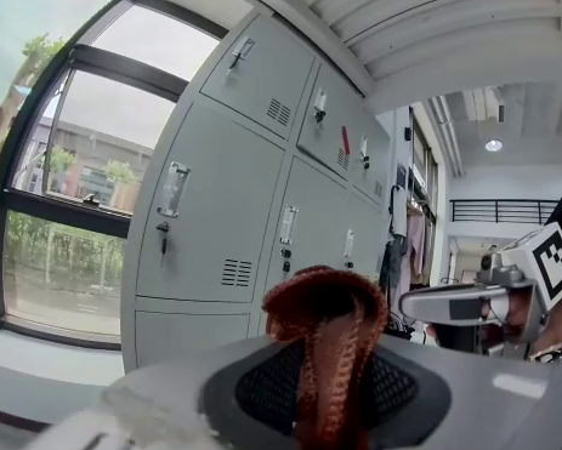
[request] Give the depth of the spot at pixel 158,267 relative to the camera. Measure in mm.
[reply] I'd say 340 mm.
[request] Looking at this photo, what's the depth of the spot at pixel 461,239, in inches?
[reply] Maybe 160 in.
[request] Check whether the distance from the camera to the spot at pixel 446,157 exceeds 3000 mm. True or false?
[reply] True
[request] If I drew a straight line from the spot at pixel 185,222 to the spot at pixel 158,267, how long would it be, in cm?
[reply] roughly 10 cm
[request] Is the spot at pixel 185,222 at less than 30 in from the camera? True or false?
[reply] True
